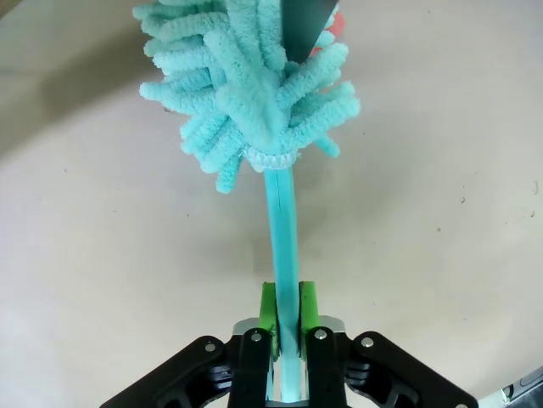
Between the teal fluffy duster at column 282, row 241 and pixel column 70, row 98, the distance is 6.8 inches.
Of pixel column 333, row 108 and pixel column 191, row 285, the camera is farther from pixel column 191, row 285.
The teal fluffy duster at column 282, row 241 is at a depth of 4.6 inches.
